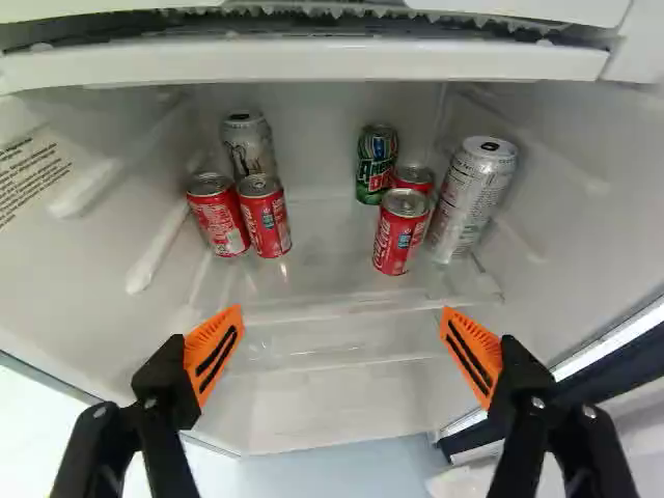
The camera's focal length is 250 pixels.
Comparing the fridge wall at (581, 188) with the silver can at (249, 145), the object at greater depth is the silver can.
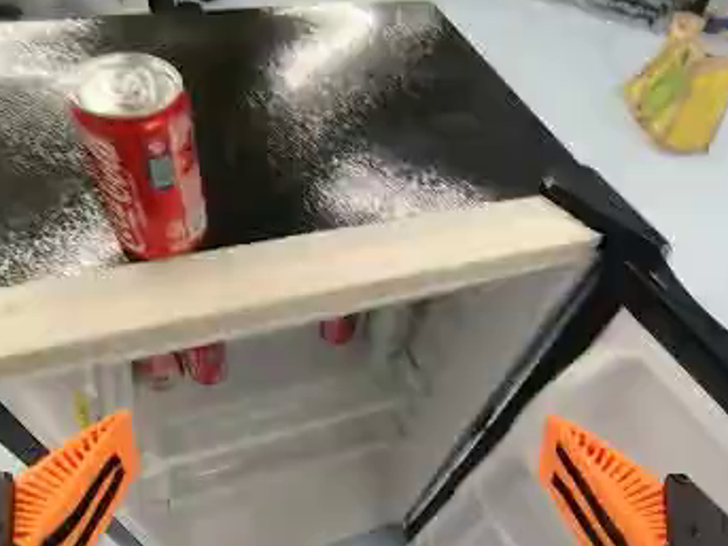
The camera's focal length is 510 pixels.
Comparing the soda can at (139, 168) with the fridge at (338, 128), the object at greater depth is the fridge.
